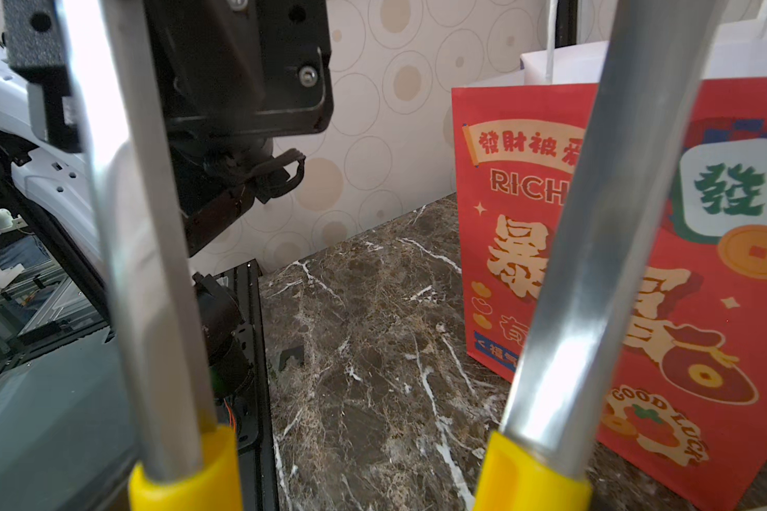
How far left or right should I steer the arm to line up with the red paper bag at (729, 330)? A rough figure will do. Roughly 8 inches right for the red paper bag at (729, 330).
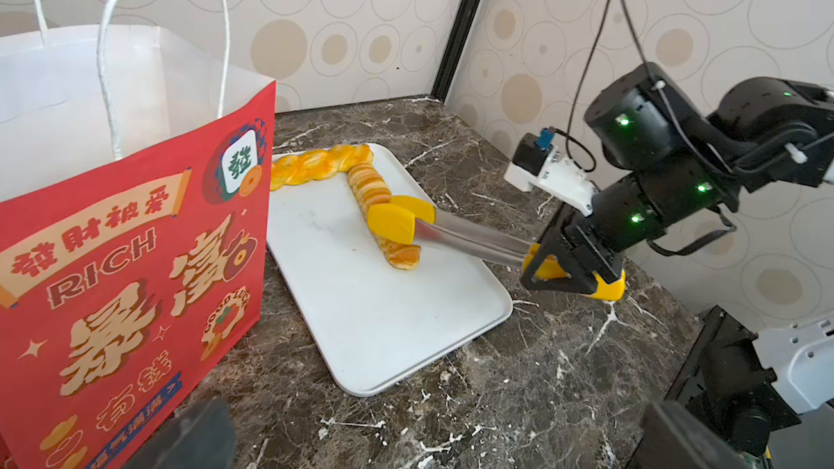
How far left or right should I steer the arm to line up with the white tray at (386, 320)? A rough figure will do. Roughly 2 inches left for the white tray at (386, 320).
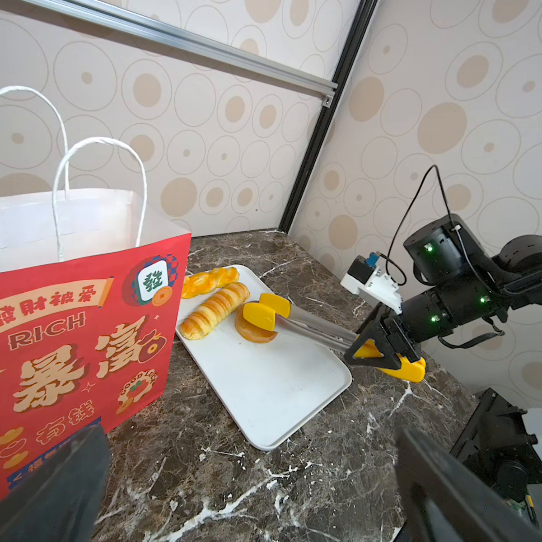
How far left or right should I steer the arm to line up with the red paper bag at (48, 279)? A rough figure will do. Roughly 6 inches left for the red paper bag at (48, 279).
